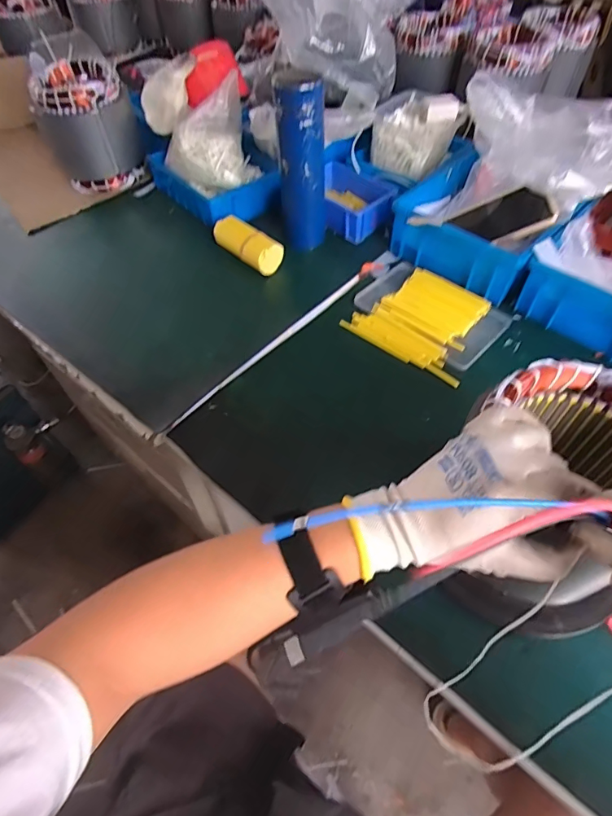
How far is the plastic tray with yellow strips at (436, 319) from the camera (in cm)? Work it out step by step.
Endpoints: (365, 288), (483, 354)
Physical size ≈ 18.4 cm
Size in the image = √((483 − 365)² + (354 − 288)²) = 135 px
Focal length ≈ 460 px
Distance = focal length × physical size / size in the image = 460 × 18.4 / 135 = 62.7 cm
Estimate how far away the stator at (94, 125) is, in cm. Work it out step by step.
Endpoints: (67, 57), (108, 192)
Physical size ≈ 24.7 cm
Size in the image = √((108 − 67)² + (192 − 57)²) = 141 px
Distance = focal length × physical size / size in the image = 460 × 24.7 / 141 = 80.6 cm
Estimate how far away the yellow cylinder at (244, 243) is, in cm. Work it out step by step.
Endpoints: (217, 221), (280, 265)
Physical size ≈ 11.6 cm
Size in the image = √((280 − 217)² + (265 − 221)²) = 77 px
Distance = focal length × physical size / size in the image = 460 × 11.6 / 77 = 69.3 cm
